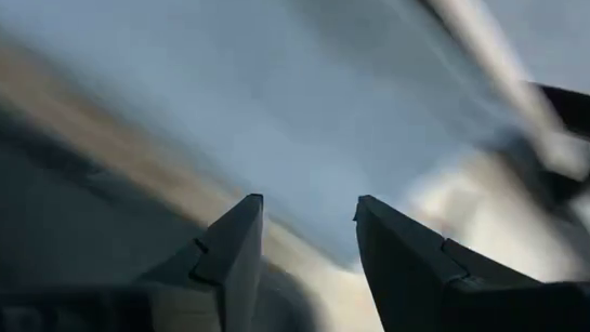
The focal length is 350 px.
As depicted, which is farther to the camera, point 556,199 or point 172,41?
point 556,199

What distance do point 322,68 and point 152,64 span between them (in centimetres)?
7.8

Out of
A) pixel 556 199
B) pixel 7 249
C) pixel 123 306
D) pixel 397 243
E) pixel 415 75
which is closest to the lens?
pixel 123 306

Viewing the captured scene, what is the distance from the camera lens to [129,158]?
15.6cm

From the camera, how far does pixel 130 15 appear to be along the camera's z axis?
137 millimetres

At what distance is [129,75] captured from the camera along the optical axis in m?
0.145

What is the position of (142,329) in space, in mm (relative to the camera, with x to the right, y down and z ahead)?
(-15, 16, 35)

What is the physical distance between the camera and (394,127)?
19.8 centimetres

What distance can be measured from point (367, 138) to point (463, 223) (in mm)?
106

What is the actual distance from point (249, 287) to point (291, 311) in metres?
0.149

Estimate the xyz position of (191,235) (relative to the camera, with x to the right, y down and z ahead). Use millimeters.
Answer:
(-53, 35, 180)

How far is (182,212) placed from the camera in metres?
0.175

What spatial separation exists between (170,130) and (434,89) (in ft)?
0.463

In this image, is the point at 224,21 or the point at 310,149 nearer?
the point at 224,21

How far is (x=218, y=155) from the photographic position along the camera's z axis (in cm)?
17.1

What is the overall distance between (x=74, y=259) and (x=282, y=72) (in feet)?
0.437

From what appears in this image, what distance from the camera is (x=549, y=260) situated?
0.295 meters

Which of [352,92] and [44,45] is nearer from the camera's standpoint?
[44,45]

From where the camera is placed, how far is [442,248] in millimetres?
74

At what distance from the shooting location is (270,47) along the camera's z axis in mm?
160

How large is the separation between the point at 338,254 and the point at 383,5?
0.142m

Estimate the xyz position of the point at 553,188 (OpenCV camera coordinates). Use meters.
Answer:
(0.164, 0.014, 0.227)

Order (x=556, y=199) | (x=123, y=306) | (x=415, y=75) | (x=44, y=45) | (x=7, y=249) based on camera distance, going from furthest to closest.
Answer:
(x=556, y=199), (x=415, y=75), (x=7, y=249), (x=44, y=45), (x=123, y=306)
